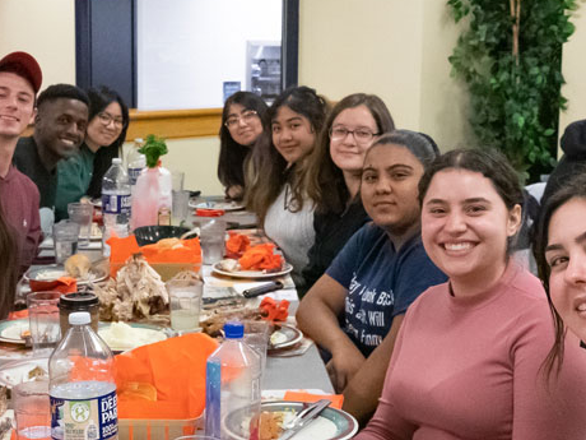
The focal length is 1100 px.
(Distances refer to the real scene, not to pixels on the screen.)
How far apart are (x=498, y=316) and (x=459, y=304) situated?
131 millimetres

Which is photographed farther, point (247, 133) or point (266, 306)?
point (247, 133)

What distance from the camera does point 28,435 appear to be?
1990 mm

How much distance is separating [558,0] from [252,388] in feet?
17.7

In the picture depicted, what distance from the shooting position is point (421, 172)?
3.06m

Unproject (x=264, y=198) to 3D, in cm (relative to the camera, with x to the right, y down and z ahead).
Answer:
(-13, -9, 493)

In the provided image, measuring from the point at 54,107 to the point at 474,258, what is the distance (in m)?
3.22

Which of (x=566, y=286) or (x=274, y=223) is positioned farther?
(x=274, y=223)

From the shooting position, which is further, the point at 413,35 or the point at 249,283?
the point at 413,35

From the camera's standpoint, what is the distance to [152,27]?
847cm

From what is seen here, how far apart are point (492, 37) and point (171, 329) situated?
4492mm

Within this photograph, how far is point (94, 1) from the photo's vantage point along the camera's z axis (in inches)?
311

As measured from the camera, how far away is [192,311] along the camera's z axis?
302 cm

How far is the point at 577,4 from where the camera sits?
7009mm

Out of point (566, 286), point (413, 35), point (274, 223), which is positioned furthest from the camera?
point (413, 35)

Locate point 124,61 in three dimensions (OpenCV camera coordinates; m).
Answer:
(-1.26, -1.17, 8.18)

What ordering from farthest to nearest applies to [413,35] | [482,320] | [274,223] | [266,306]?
[413,35] > [274,223] > [266,306] > [482,320]

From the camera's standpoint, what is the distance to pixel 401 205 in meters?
3.06

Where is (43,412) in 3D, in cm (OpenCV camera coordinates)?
(-47, 36, 201)

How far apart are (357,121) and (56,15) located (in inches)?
181

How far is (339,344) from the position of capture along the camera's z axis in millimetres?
3097

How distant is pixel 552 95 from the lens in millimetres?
7122

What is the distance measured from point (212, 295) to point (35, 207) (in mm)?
1318
